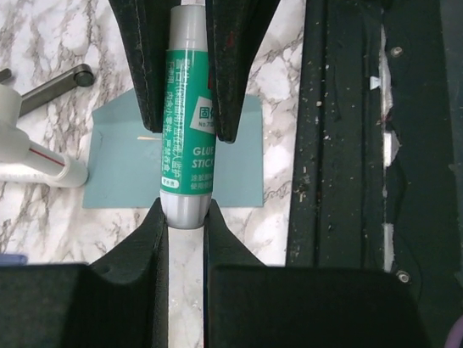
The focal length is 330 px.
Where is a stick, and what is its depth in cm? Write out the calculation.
Position in the image: (184, 207)
Opposite edges: (184, 228), (195, 5)
Apparent size = sqrt((195 - 184)^2 + (228 - 5)^2) = 223 px
Physical size: about 7.3 cm
Distance = focal length * physical size / apparent size = 330 * 7.3 / 223 = 10.8 cm
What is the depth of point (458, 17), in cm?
36.3
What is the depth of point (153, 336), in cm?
6.4
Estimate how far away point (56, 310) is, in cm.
3.2
